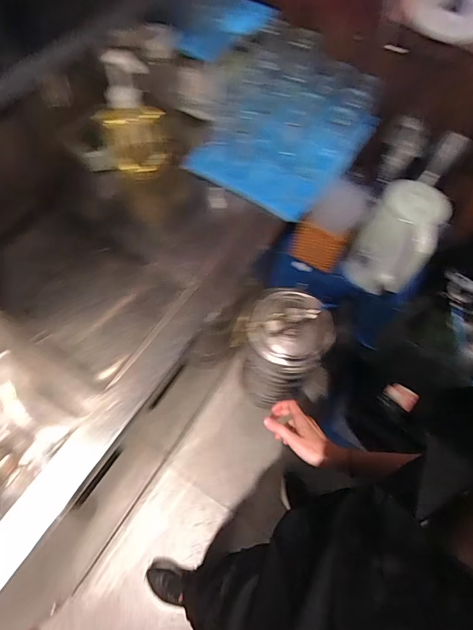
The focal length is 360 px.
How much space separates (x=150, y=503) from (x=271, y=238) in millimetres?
991

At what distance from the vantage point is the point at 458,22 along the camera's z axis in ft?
2.173

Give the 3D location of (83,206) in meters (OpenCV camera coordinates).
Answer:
(-0.439, -0.312, 1.039)

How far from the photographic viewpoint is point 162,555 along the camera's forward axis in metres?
1.203

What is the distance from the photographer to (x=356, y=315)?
3.575 feet

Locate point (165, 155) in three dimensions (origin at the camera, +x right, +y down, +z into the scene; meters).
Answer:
(-0.186, -0.416, 0.946)

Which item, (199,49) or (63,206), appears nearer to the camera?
(199,49)

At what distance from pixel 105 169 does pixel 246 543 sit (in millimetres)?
1276

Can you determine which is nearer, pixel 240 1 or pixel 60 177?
pixel 240 1

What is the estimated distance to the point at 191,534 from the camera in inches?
48.98

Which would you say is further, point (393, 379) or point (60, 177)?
point (393, 379)

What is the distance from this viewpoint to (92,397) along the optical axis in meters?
0.686

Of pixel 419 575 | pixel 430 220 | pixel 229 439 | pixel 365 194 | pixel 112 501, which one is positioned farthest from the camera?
pixel 229 439

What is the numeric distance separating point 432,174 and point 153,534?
1.401 metres

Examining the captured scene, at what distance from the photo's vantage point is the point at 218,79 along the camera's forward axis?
0.940 meters

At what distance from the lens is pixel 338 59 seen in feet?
2.955

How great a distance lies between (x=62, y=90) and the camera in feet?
2.626

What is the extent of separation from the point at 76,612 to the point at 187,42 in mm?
1578

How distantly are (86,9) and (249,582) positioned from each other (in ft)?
3.544

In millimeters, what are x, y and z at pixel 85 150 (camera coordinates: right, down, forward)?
(-363, -395, 868)

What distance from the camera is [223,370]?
4.758 feet

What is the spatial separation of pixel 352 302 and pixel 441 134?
1.601 ft

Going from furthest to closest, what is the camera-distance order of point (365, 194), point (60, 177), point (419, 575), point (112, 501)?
point (112, 501) → point (60, 177) → point (365, 194) → point (419, 575)
